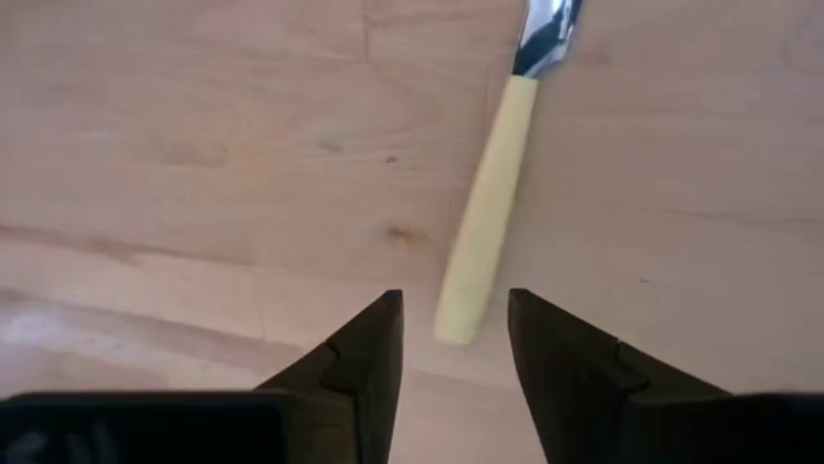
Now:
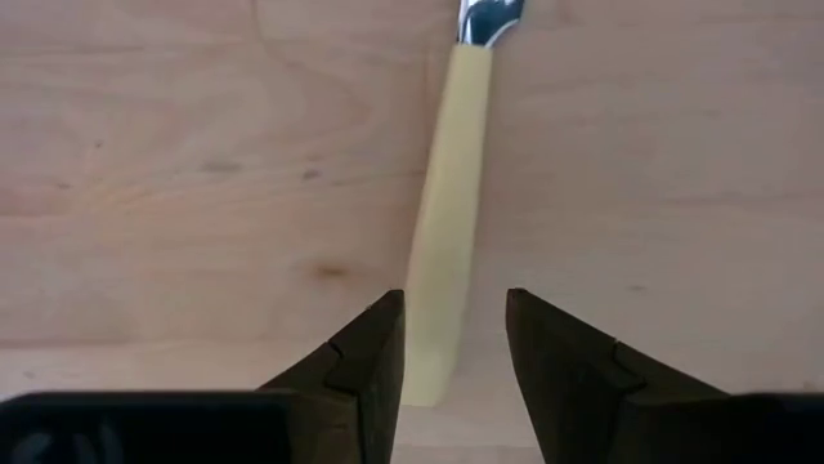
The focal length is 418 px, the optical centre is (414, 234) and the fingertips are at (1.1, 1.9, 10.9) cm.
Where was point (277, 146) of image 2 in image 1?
[369, 136]
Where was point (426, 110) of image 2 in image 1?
[482, 122]
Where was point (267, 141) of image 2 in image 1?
[362, 131]
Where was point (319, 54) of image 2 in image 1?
[409, 73]
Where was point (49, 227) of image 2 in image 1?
[209, 176]
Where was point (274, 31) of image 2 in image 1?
[379, 54]
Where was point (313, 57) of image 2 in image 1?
[404, 74]
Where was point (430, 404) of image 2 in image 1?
[463, 342]
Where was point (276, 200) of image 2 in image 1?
[365, 175]
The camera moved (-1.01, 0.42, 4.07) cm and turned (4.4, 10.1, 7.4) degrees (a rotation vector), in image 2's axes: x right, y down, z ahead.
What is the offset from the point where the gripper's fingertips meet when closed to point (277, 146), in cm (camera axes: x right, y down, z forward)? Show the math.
Match in image 1: (369, 136)
Lens distortion: small
Without the rotation = (369, 136) rotated by (-4.4, -10.1, -7.4) degrees = (283, 178)
Disparity in y = 178 - 146 = 32 px
Pixels from centre = 178 - 234 = -56 px
Depth = (focal length * move down - pixels from centre * move ahead) / disparity = (418 * 0.42 - (-56) * 4.07) / 32 = (175.56 - (-227.92)) / 32 = 403.48 / 32 = 12.6 cm
Right of the camera = (x - centre x) * depth / focal length = (277 - 414) * 12.6 / 418 = -4.1 cm
Down from the camera = (y - centre y) * depth / focal length = (146 - 234) * 12.6 / 418 = -2.7 cm
Offset = (right, down, depth) - fingertips = (-4.1, -2.7, 12.6) - (1.1, 1.9, 10.9) = (-5.2, -4.6, 1.7) cm
Between the fingers? no
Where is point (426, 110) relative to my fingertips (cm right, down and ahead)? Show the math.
Match in image 1: (482, 122)
Lens distortion: small
Without the rotation = (482, 122) rotated by (-4.4, -10.1, -7.4) degrees = (395, 154)
Disparity in y = 154 - 110 = 44 px
Pixels from centre = 154 - 234 = -80 px
Depth = (focal length * move down - pixels from centre * move ahead) / disparity = (418 * 0.42 - (-80) * 4.07) / 44 = (175.56 - (-325.6)) / 44 = 501.16 / 44 = 11.4 cm
Right of the camera = (x - centre x) * depth / focal length = (426 - 414) * 11.4 / 418 = 0.3 cm
Down from the camera = (y - centre y) * depth / focal length = (110 - 234) * 11.4 / 418 = -3.4 cm
Offset = (right, down, depth) - fingertips = (0.3, -3.4, 11.4) - (1.1, 1.9, 10.9) = (-0.8, -5.3, 0.5) cm
Between the fingers? no
